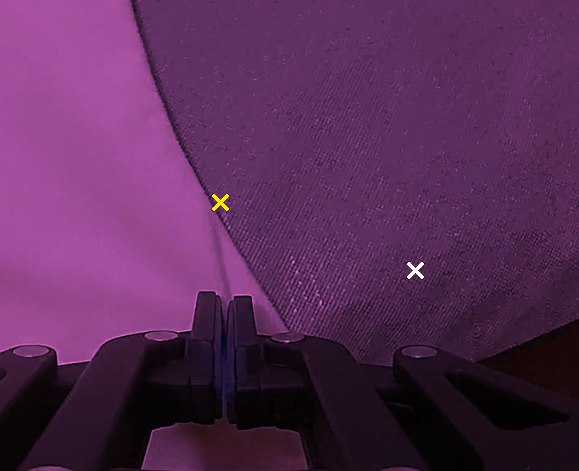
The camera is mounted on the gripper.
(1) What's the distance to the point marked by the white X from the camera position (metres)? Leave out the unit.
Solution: 0.193
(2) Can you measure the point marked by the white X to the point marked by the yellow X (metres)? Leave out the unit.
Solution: 0.068
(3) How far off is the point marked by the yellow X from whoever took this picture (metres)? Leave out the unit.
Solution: 0.199
